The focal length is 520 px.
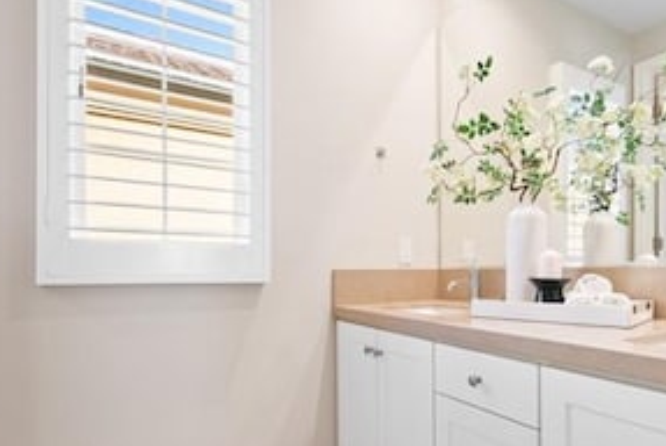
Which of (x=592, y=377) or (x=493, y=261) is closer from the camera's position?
(x=592, y=377)

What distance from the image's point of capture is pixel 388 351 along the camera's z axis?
161 centimetres

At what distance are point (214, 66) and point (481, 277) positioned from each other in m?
1.28

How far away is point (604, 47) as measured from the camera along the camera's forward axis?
1579 millimetres

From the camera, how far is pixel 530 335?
103cm

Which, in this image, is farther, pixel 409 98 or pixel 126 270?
pixel 409 98

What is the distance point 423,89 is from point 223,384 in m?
1.48

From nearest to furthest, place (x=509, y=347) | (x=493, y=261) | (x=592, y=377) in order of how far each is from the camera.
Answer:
(x=592, y=377)
(x=509, y=347)
(x=493, y=261)

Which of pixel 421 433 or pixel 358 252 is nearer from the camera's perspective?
pixel 421 433

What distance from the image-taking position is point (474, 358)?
1.19 metres

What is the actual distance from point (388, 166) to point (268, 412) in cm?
109

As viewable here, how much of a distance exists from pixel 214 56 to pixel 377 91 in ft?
2.20

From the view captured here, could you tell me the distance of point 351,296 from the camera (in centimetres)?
207

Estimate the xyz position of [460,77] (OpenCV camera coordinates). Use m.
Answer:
(0.56, -0.60, 2.19)

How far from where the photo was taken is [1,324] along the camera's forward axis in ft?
5.14

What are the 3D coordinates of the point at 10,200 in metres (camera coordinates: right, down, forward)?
(-0.86, -0.05, 1.60)

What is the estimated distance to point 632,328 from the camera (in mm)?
1166

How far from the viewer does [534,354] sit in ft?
3.26

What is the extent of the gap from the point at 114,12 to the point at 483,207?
4.67 ft

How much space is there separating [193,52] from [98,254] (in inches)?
28.0

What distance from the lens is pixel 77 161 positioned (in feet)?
5.44

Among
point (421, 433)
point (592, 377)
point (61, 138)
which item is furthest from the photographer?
point (61, 138)

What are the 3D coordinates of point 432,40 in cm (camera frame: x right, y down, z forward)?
(48, -82, 240)
